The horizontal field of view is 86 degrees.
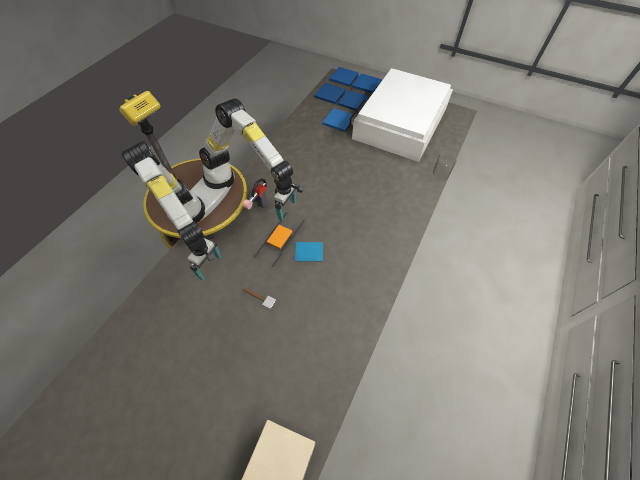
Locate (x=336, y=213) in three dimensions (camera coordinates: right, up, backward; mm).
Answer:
(97, 155, -1993)

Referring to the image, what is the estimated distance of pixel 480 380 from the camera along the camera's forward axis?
224.3cm

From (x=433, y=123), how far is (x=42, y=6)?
429.5 centimetres

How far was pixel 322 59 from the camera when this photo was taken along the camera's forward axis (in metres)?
4.335

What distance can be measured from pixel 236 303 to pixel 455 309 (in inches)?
64.86

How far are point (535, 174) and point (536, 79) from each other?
3.421ft

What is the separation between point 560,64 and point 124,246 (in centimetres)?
432.2

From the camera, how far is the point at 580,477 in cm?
160.0

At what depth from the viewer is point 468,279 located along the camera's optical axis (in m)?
2.644

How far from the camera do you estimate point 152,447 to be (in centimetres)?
135.8

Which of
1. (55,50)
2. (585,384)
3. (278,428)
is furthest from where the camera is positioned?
(55,50)

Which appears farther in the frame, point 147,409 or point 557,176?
point 557,176

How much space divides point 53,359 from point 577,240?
395.3 centimetres

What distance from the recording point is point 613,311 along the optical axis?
1.881 meters

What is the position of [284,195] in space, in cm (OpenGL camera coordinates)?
(-16.2, 20.3, -155.1)

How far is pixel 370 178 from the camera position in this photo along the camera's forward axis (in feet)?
7.029

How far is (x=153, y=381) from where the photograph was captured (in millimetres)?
1493

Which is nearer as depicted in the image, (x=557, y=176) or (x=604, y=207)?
(x=604, y=207)

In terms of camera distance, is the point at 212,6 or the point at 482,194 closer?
the point at 482,194

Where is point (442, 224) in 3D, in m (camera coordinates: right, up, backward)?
(1.054, 0.133, -2.930)

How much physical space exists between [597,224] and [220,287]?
8.695 feet

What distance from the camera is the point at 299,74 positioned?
4155mm

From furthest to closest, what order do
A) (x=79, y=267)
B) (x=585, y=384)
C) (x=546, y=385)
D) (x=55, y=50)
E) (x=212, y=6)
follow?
(x=212, y=6) → (x=55, y=50) → (x=79, y=267) → (x=546, y=385) → (x=585, y=384)
